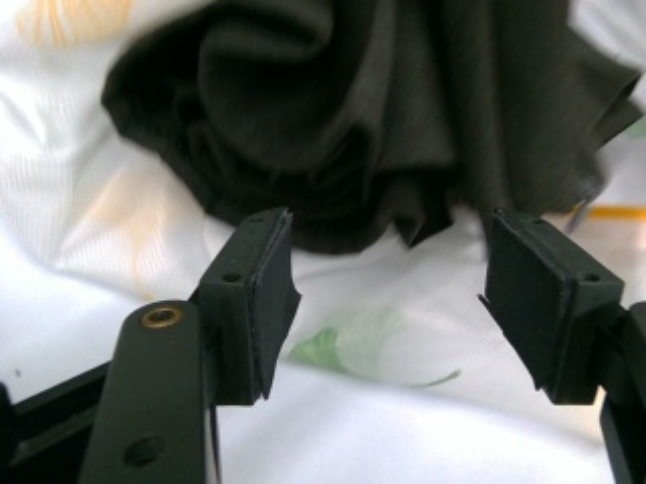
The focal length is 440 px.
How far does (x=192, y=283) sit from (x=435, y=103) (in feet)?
0.357

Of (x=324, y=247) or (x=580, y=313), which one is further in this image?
(x=324, y=247)

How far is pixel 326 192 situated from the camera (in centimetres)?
14.7

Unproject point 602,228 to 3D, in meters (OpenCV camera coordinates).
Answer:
(0.138, -0.007, 0.204)

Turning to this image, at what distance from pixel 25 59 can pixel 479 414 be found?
0.785 feet

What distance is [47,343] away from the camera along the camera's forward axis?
155mm

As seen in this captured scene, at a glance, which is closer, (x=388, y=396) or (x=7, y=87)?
(x=388, y=396)

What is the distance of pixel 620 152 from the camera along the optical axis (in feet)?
0.753

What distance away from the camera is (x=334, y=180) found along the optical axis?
0.139 meters

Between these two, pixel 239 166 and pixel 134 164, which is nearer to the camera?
pixel 239 166

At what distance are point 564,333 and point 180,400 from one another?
5.8 centimetres

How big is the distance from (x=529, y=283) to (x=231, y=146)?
101 mm

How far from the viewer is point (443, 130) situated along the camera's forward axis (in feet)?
0.387

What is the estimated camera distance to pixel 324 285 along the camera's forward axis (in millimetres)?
177

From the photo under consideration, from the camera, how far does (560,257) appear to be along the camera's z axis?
0.073 meters

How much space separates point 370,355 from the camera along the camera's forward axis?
16.8 centimetres

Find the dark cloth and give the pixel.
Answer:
(370, 111)

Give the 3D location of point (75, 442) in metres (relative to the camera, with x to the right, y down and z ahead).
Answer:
(-0.032, 0.026, 0.060)
